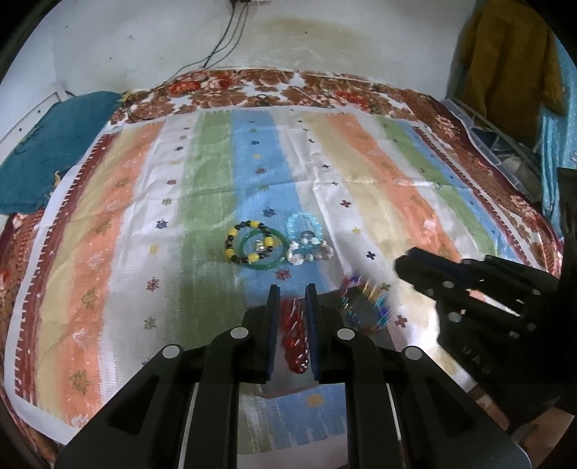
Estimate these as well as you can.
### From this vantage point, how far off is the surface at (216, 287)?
11.0 in.

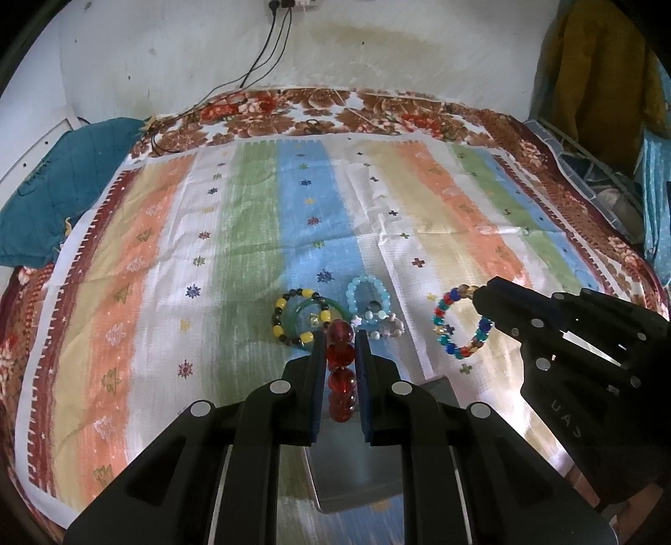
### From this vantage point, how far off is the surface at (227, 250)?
14.5 in.

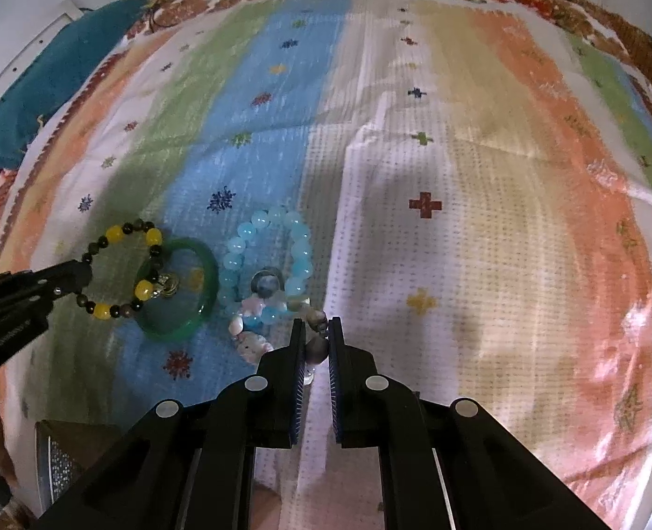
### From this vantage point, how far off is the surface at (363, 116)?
7.9 in.

